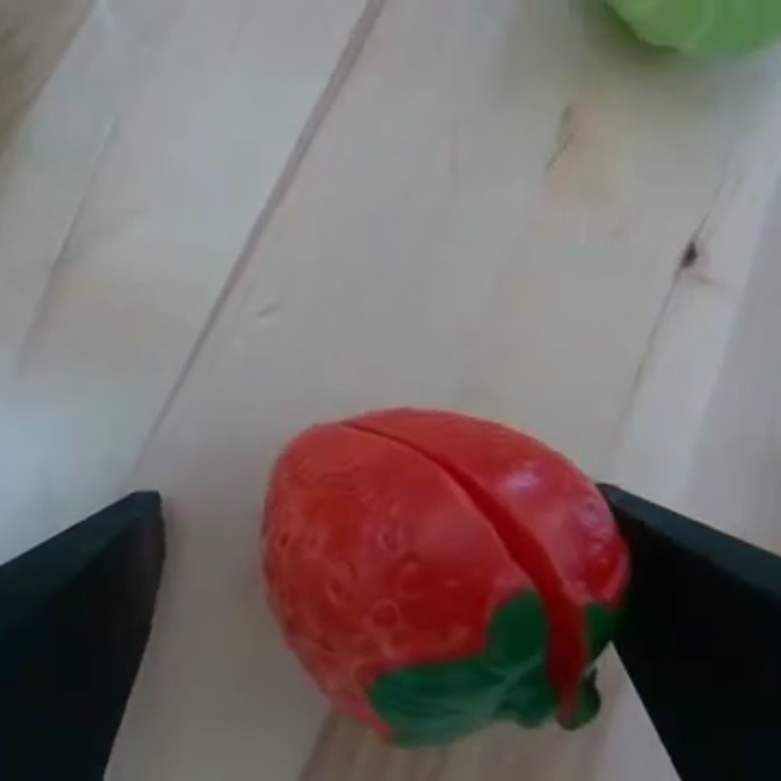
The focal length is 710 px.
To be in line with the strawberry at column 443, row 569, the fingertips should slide 0.6 centimetres to the right.
